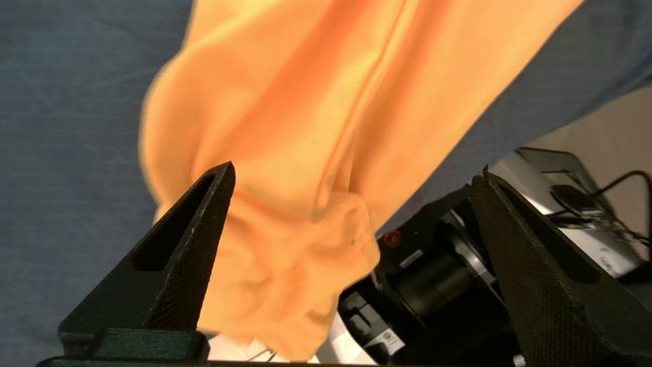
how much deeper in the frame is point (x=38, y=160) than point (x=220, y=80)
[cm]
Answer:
approx. 3.2 cm
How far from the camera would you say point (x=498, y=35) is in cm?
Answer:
approx. 12.6 cm
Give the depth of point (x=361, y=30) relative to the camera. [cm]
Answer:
approx. 11.6 cm
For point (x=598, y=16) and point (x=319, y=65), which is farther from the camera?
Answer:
point (x=598, y=16)
